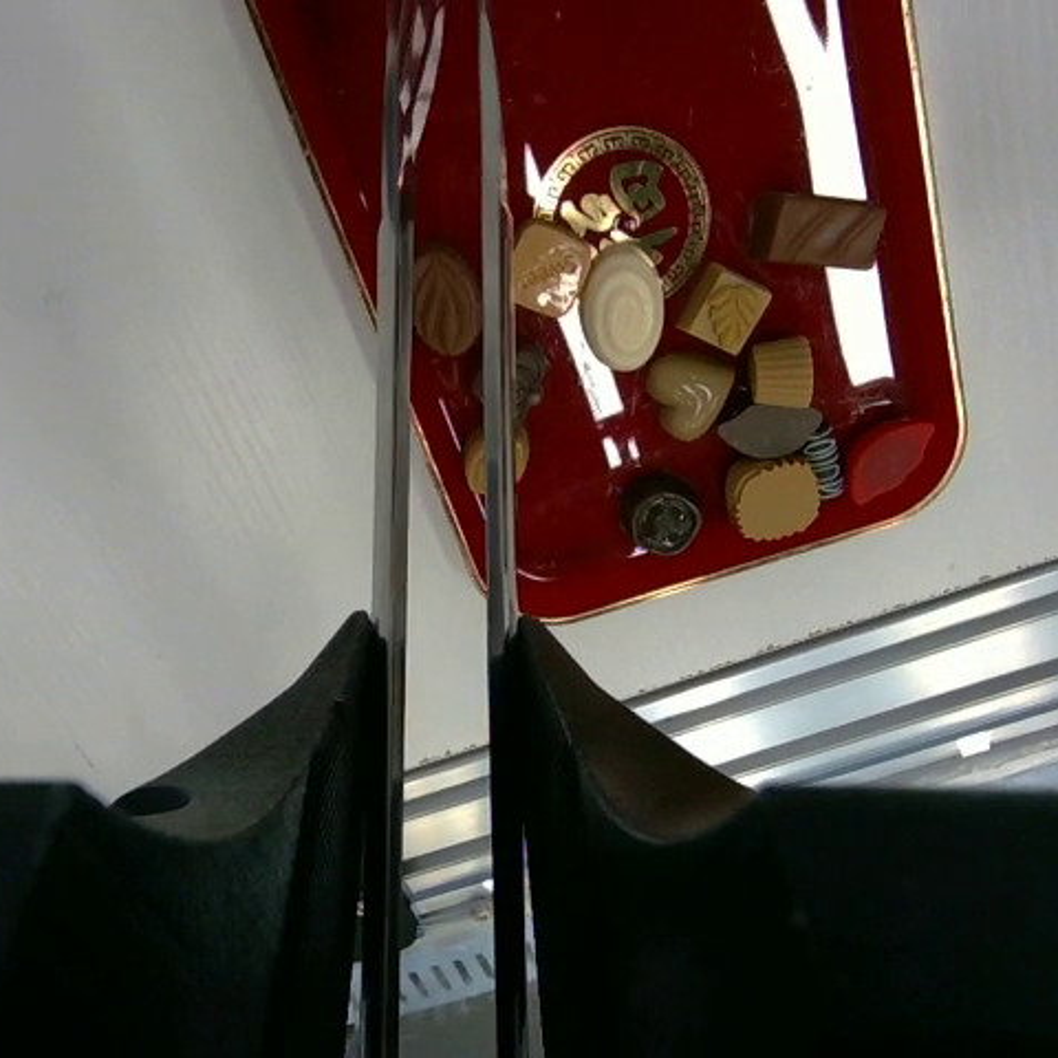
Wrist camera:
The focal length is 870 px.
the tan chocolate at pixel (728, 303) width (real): 22 mm
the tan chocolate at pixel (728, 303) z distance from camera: 261 mm
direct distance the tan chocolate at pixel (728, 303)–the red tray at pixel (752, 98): 60 mm
